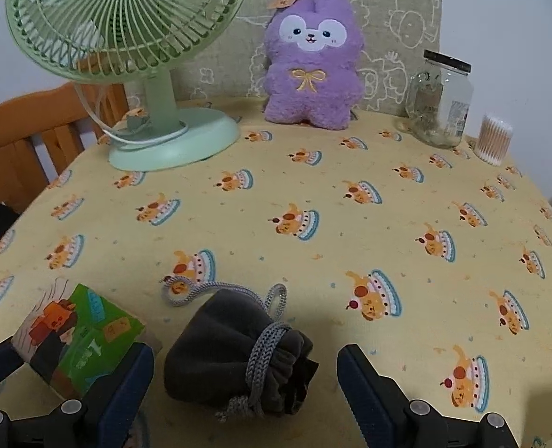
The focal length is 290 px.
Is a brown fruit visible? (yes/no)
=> No
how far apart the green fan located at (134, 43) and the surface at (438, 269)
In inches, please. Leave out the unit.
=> 11.5
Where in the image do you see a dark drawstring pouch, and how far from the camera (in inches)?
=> (242, 358), 3.9 inches
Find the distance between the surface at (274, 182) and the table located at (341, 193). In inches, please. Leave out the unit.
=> 2.4
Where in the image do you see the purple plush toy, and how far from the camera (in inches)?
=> (311, 66), 13.3 inches
